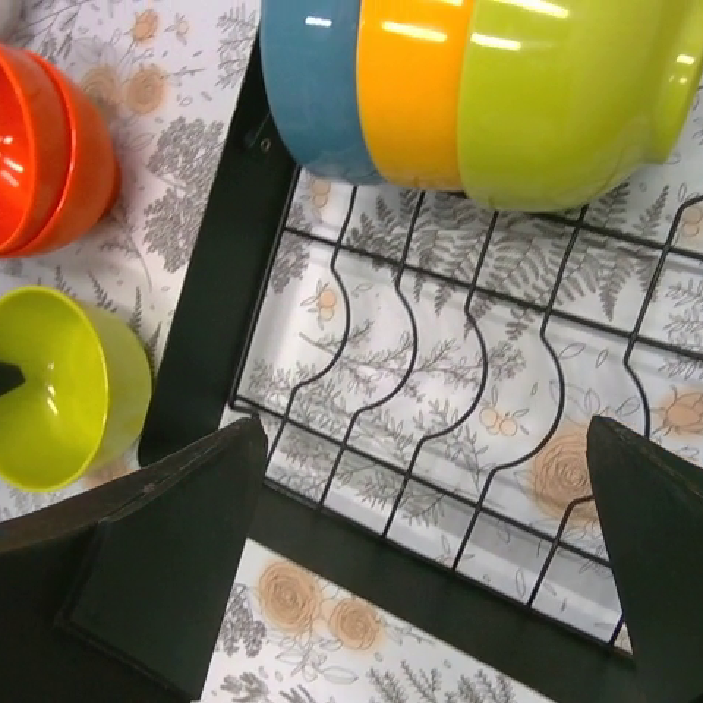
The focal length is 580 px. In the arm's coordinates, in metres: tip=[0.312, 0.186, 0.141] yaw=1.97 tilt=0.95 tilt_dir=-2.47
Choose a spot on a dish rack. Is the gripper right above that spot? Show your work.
Dish rack: at (423, 344)
Spot straight below the gripper: (523, 407)
Error right in the image ≈ -0.049 m
Error up in the image ≈ 0.030 m
Image right, in the arm's axes = (cos(yaw), sin(yaw)) = (cos(1.97), sin(1.97)) = (-0.389, 0.921)
Image up, in the arm's axes = (-sin(yaw), cos(yaw)) = (-0.921, -0.389)
Move = error right * image right + error up * image up = -0.049 * (-0.389, 0.921) + 0.030 * (-0.921, -0.389) = (-0.009, -0.057) m
Target = tip + move = (0.312, 0.186) + (-0.009, -0.057) = (0.303, 0.129) m
Distance to move = sqrt((-0.009)^2 + (-0.057)^2) = 0.058 m
Lined up (within 0.02 m)? 0.058 >= 0.02, so no
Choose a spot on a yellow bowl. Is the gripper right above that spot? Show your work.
Yellow bowl: at (580, 87)
Spot straight below the gripper: (523, 407)
Error right in the image ≈ 0.038 m
Error up in the image ≈ 0.093 m
Image right, in the arm's axes = (cos(yaw), sin(yaw)) = (cos(1.97), sin(1.97)) = (-0.389, 0.921)
Image up, in the arm's axes = (-sin(yaw), cos(yaw)) = (-0.921, -0.389)
Move = error right * image right + error up * image up = 0.038 * (-0.389, 0.921) + 0.093 * (-0.921, -0.389) = (-0.100, -0.001) m
Target = tip + move = (0.312, 0.186) + (-0.100, -0.001) = (0.212, 0.185) m
Distance to move = sqrt((-0.100)^2 + (-0.001)^2) = 0.100 m
Lined up (within 0.02 m)? 0.100 >= 0.02, so no
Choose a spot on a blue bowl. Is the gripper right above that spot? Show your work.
Blue bowl: at (306, 35)
Spot straight below the gripper: (523, 407)
Error right in the image ≈ -0.042 m
Error up in the image ≈ 0.117 m
Image right, in the arm's axes = (cos(yaw), sin(yaw)) = (cos(1.97), sin(1.97)) = (-0.389, 0.921)
Image up, in the arm's axes = (-sin(yaw), cos(yaw)) = (-0.921, -0.389)
Move = error right * image right + error up * image up = -0.042 * (-0.389, 0.921) + 0.117 * (-0.921, -0.389) = (-0.091, -0.084) m
Target = tip + move = (0.312, 0.186) + (-0.091, -0.084) = (0.221, 0.102) m
Distance to move = sqrt((-0.091)^2 + (-0.084)^2) = 0.124 m
Lined up (within 0.02 m)? 0.124 >= 0.02, so no
